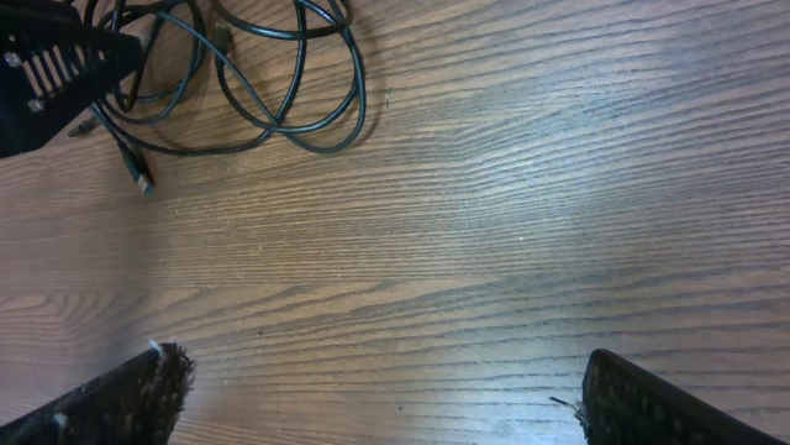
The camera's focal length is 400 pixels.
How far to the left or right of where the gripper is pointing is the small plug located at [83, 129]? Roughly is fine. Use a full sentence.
To line the gripper up with the small plug located at [83, 129], it needs to move 31 cm to the left.
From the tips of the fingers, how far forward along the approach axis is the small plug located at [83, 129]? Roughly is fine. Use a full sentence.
Along the gripper's pointing direction, the small plug located at [83, 129] lies ahead of the fingertips by 32 cm.
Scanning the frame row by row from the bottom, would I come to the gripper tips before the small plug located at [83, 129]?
Yes.
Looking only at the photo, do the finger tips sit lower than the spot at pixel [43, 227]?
Yes.
